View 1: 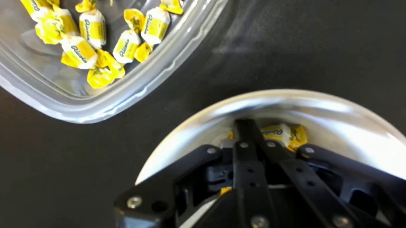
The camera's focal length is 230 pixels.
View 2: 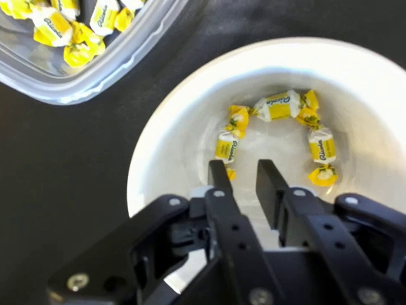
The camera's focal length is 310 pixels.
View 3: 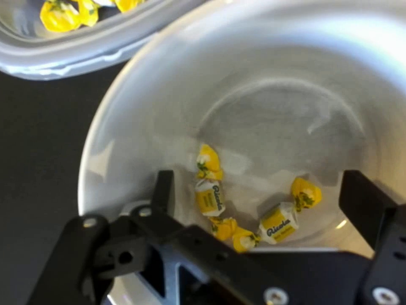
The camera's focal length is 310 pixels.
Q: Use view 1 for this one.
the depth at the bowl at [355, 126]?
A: 14.1 cm
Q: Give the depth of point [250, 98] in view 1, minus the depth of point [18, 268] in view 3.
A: -8.7 cm
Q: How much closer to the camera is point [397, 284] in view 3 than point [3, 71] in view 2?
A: 10.2 cm
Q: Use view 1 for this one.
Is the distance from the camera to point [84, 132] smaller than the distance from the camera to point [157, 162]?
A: nope
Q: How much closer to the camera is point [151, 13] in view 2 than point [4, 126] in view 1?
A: 5.5 cm
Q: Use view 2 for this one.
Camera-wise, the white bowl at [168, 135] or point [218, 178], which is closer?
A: point [218, 178]
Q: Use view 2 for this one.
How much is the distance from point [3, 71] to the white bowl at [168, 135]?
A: 10.2 cm
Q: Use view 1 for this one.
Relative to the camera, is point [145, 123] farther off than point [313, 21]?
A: yep
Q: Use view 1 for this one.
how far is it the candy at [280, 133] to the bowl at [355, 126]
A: 4.5 cm
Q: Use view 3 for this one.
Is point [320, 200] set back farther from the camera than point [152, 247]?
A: yep
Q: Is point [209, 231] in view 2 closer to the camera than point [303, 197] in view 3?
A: yep
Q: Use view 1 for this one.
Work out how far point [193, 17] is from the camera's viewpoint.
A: 12.8 cm
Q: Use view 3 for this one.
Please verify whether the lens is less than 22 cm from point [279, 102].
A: yep
